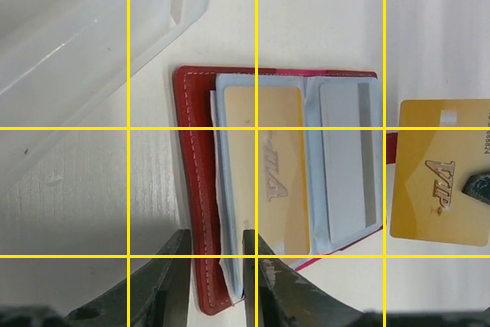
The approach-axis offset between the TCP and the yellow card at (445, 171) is 6.9 cm.
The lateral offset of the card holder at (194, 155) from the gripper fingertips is 0.8 cm left.
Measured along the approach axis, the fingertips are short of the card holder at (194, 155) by 2.6 cm.
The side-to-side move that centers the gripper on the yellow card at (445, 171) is 13.4 cm right.
